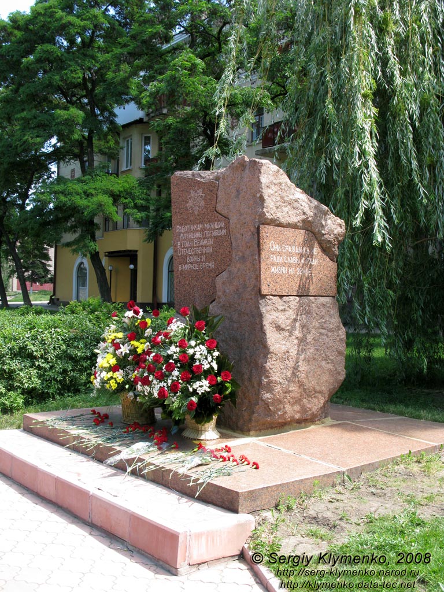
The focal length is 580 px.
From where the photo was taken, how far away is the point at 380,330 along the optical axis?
23.9 ft

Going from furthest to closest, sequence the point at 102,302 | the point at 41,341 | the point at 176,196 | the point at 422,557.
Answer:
the point at 102,302 → the point at 41,341 → the point at 176,196 → the point at 422,557

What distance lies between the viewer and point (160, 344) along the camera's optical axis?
4676 mm

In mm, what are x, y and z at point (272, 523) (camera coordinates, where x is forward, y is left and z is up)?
(3445, -297, -1353)

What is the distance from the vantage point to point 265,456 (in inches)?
169

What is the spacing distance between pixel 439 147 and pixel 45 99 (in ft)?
56.4

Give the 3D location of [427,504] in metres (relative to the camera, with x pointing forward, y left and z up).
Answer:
(3.70, -1.31, -1.34)

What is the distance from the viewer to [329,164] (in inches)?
266

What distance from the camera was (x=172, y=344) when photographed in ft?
15.1

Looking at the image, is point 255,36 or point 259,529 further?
point 255,36

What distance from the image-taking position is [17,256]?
1004 inches

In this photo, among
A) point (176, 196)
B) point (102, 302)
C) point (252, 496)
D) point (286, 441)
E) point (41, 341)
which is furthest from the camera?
point (102, 302)

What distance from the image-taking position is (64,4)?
20.0 metres

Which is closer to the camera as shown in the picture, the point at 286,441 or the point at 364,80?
the point at 286,441

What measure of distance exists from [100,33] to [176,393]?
64.6 feet

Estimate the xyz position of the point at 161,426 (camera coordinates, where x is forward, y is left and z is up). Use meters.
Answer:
(4.96, 0.52, -1.12)

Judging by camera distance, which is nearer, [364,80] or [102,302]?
[364,80]

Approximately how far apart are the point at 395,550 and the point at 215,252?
3.18 meters

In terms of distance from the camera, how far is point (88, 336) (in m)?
7.84

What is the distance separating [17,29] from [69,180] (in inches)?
222

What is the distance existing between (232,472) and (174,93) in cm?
1452

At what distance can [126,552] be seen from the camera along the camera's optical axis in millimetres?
3342

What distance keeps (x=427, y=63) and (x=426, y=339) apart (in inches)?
144
